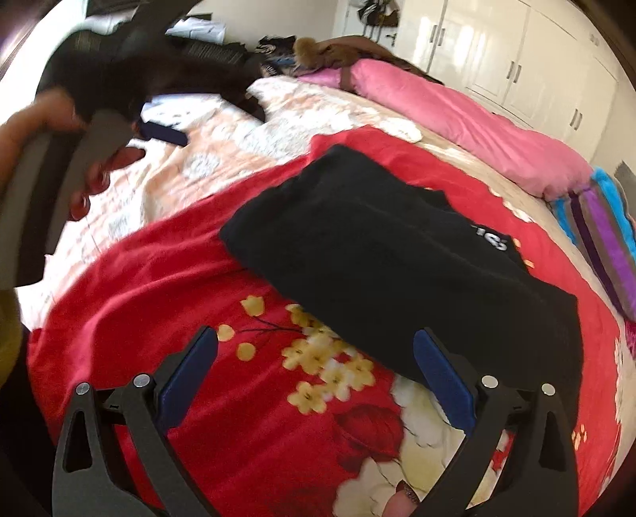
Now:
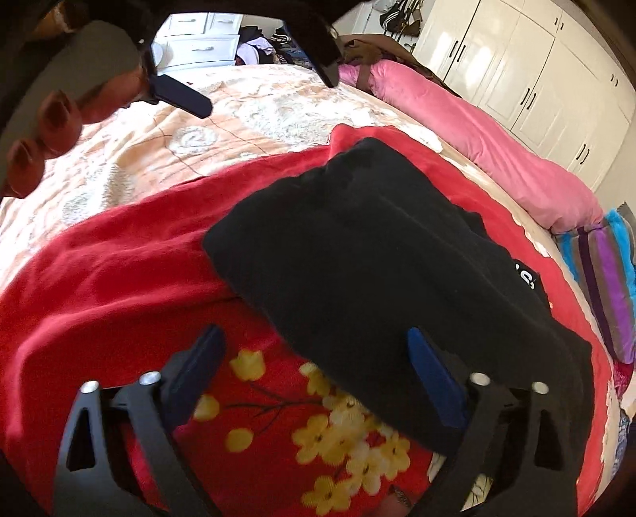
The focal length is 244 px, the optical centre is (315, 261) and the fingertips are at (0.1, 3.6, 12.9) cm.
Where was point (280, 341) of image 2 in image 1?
[275, 290]
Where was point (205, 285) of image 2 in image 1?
[223, 262]
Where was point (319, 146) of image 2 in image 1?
[300, 157]
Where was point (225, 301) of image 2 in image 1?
[237, 270]
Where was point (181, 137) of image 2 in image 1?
[191, 164]
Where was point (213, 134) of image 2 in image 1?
[216, 158]
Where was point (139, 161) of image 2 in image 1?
[161, 187]
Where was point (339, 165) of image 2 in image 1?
[313, 172]
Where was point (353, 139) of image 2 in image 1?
[327, 146]
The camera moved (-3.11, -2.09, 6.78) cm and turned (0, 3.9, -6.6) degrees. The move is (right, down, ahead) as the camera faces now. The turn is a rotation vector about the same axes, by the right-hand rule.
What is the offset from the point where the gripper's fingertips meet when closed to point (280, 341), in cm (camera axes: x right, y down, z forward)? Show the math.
In image 1: (275, 290)
Lens distortion: small
Corrected for the turn = (275, 290) rotated by (0, -3.9, 6.6) degrees = (255, 285)
Parallax in y = 285 - 341 = -56 px
Pixels from centre = 285 - 261 = 24 px
Depth = (focal length * move down - pixels from centre * move ahead) / parallax = (244 * (-2.09) - 24 * 6.78) / (-56) = (-509.96 - 162.72) / (-56) = -672.68 / (-56) = 12.0 cm
Right of the camera ≈ -1.8 cm
Down from the camera ≈ 4.1 cm
Offset = (right, down, depth) - fingertips = (-1.8, 4.1, 12.0) - (0.1, 3.6, 12.9) = (-1.9, 0.5, -0.9) cm
Would closing now pinch that exact spot? yes
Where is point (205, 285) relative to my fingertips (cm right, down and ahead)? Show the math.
In image 1: (223, 262)
Lens distortion: too large to triangulate
Estimated depth ≈ 11.2 cm
Right of the camera ≈ -5.5 cm
Down from the camera ≈ 1.2 cm
Offset = (right, down, depth) - fingertips = (-5.5, 1.2, 11.2) - (0.1, 3.6, 12.9) = (-5.6, -2.4, -1.7) cm
Would closing now pinch that exact spot? no
